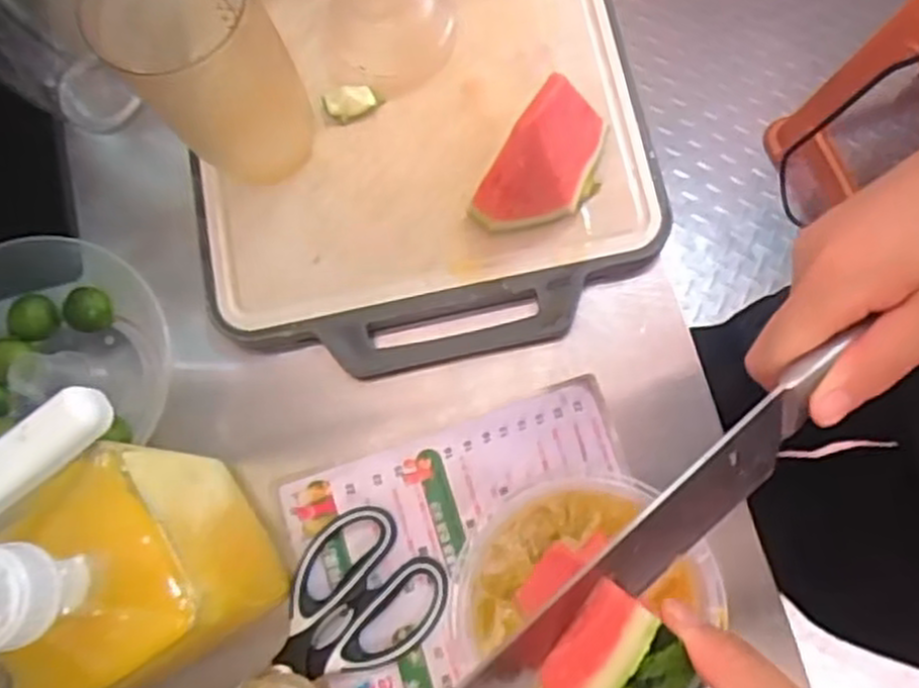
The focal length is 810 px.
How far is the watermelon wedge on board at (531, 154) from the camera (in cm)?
47.6
